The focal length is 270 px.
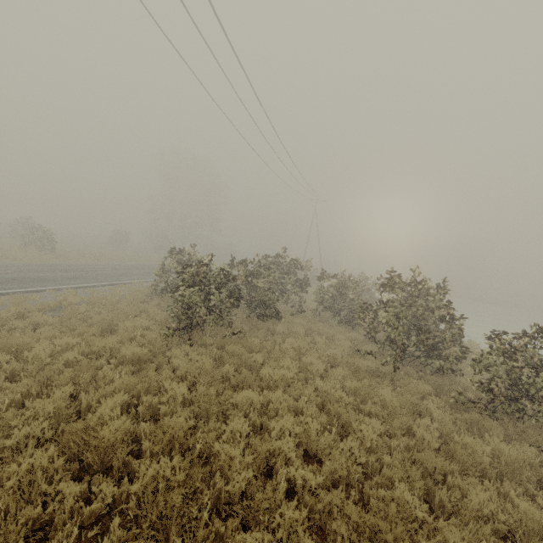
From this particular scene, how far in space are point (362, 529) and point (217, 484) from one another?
2.02m

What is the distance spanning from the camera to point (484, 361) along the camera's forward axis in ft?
23.0

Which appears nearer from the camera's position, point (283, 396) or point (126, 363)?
point (283, 396)

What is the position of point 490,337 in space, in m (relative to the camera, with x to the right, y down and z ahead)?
(6.18, 1.85, 7.64)

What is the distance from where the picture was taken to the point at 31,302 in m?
11.0

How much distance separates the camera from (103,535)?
3.38m

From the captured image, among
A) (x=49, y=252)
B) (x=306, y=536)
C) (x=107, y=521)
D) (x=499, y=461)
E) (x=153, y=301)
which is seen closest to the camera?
(x=306, y=536)

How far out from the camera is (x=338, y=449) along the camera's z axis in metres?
4.94

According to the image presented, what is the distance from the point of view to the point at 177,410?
559 centimetres

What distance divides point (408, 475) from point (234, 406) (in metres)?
3.60

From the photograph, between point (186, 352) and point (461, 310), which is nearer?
point (186, 352)

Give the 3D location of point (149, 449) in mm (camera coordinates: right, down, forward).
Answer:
(-2064, 3013, 4602)

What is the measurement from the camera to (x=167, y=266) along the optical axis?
43.0ft

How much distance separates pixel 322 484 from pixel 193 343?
5696mm

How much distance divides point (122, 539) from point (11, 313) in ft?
27.9

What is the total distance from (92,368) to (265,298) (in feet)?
23.8

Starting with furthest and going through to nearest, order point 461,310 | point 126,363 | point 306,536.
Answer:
1. point 461,310
2. point 126,363
3. point 306,536

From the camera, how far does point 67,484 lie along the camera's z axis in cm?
372

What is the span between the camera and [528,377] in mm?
6910

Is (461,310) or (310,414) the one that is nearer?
(310,414)
